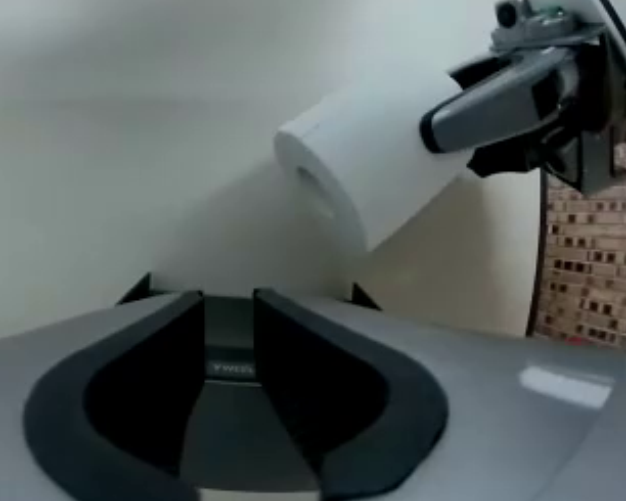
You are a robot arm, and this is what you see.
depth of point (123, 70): 21 cm.
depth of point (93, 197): 23 cm.
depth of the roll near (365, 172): 16 cm.
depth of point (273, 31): 23 cm.
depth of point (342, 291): 29 cm.
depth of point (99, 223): 23 cm.
